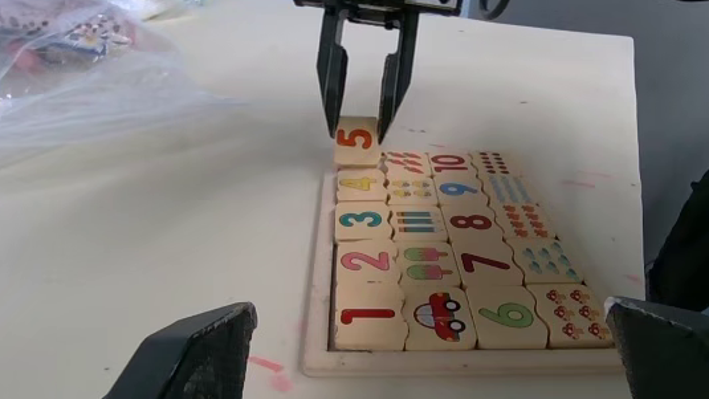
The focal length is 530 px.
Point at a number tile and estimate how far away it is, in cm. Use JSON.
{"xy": [370, 322], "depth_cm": 20.6}
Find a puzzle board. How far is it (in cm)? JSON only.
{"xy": [445, 273], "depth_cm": 23.5}
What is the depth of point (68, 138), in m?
0.33
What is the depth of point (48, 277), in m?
0.22
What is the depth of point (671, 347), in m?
0.08
